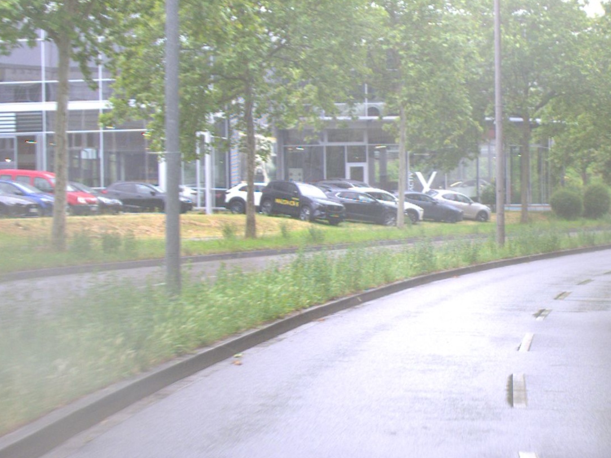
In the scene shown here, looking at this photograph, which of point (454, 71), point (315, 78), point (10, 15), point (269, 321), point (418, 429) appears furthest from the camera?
point (454, 71)

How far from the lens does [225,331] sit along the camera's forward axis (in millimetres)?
19567

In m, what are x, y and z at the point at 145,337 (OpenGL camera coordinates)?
(-1.34, -0.91, -16.33)

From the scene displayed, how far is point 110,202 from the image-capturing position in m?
72.4

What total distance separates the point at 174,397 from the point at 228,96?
48600 mm

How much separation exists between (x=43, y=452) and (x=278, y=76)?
155 feet

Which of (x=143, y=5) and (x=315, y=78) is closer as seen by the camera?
(x=143, y=5)

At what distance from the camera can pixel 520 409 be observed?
15554mm

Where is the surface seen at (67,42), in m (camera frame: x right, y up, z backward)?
(-6.02, 4.70, -49.16)

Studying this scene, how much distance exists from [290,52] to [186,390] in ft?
147

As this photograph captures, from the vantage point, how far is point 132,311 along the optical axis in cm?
1747

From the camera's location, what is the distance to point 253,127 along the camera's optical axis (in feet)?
212

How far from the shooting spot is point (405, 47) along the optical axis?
72.8 m

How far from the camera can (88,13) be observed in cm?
4689

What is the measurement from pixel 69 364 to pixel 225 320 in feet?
19.5

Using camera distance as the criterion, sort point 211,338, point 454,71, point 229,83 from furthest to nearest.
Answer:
point 454,71
point 229,83
point 211,338

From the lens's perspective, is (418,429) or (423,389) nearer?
(418,429)

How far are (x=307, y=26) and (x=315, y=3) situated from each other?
6473mm

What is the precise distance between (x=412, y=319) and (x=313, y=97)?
4789cm

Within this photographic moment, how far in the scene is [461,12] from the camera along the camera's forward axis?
72.8 metres

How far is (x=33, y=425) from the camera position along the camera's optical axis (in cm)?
1214

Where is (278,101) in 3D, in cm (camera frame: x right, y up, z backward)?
(-84, 395, -6050)
